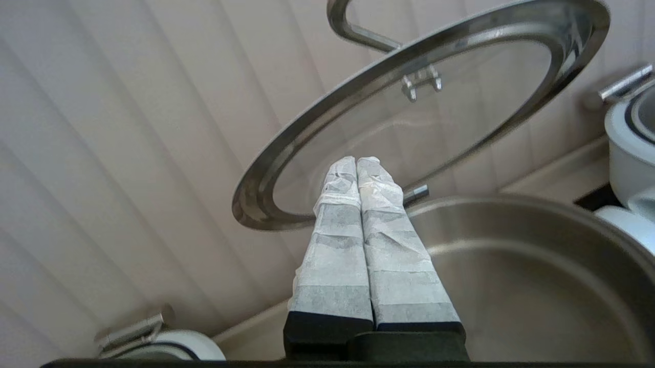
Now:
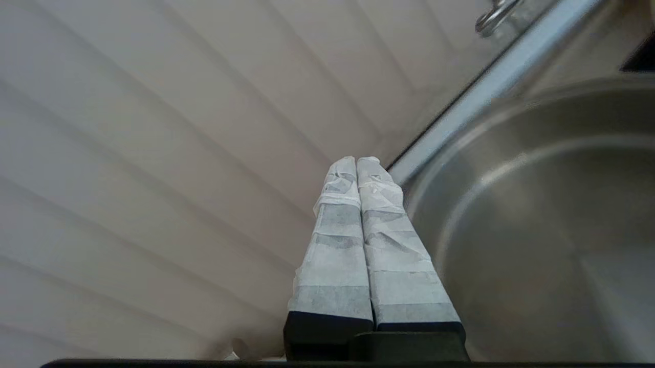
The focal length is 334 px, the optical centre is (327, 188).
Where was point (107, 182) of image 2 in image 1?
[122, 129]
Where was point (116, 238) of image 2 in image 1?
[108, 176]
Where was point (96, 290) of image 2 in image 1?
[72, 212]
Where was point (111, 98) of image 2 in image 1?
[155, 68]
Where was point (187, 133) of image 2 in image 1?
[201, 116]
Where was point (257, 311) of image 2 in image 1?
[196, 289]
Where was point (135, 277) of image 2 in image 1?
[108, 215]
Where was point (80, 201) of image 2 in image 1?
[94, 135]
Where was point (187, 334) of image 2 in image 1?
[128, 284]
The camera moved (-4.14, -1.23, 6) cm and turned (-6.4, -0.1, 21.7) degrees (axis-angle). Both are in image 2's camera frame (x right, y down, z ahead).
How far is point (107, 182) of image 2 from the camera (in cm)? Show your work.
In image 1: (122, 129)
Lens distortion: small
Corrected for the turn = (122, 129) rotated by (6.4, 0.1, -21.7) degrees = (106, 173)
Disparity in y = 173 - 182 = -9 px, too small to triangulate
Depth by eye ~ 34.4 cm
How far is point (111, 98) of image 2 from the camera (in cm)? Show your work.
In image 1: (155, 68)
Lens distortion: small
Corrected for the turn = (155, 68) rotated by (6.4, 0.1, -21.7) degrees = (109, 101)
Disparity in y = 101 - 98 = 3 px, too small to triangulate
Depth by eye ~ 31.5 cm
